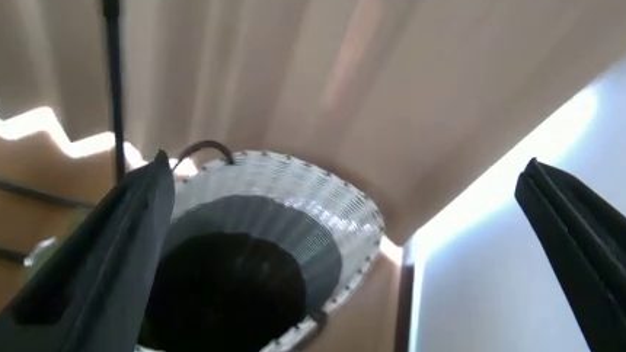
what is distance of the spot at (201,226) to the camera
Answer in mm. 972
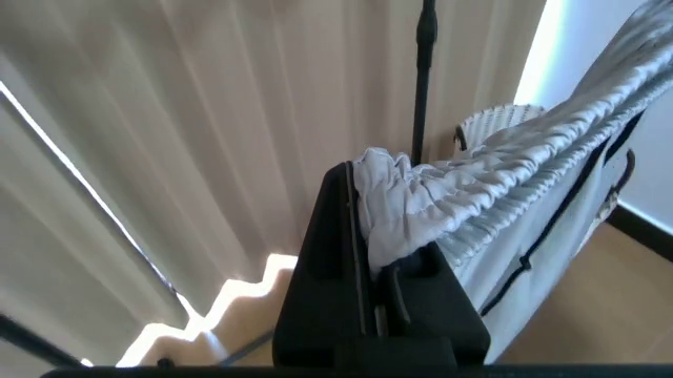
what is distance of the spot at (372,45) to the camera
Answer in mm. 821
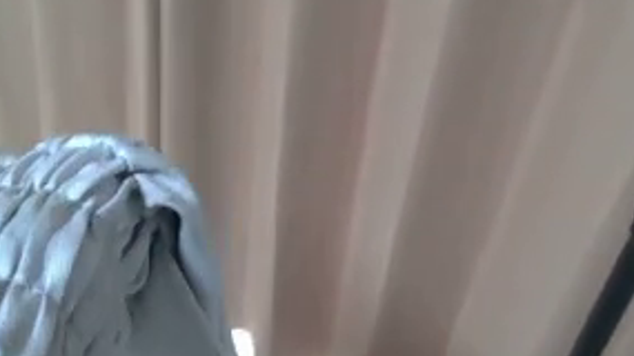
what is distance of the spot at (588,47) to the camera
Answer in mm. 696
